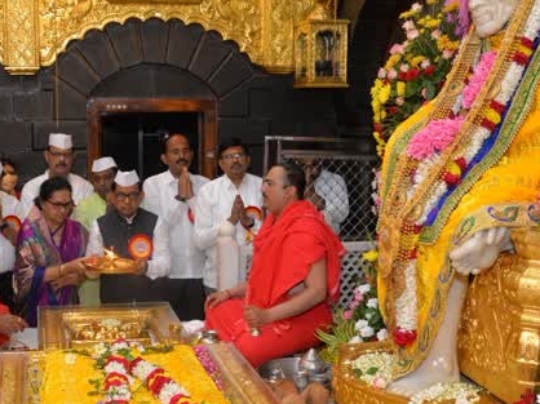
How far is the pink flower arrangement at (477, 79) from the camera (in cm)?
380.6
